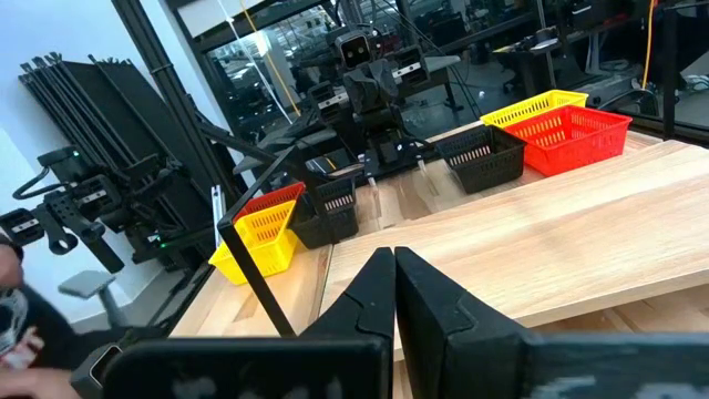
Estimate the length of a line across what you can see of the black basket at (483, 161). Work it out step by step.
Real size: about 11.5 cm
Opposite edges: (451, 169), (524, 142)
Size in the image = sqrt((524 - 451)^2 + (169 - 142)^2) = 78 px
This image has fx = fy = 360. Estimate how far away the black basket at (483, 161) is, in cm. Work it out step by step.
Distance = focal length * real size / size in the image = 360 * 11.5 / 78 = 53.1 cm
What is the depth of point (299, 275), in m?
0.508
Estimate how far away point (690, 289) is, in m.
0.273
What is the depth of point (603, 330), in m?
0.271
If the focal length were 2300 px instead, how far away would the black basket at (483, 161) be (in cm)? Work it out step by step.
Distance = focal length * real size / size in the image = 2300 * 11.5 / 78 = 339.1 cm
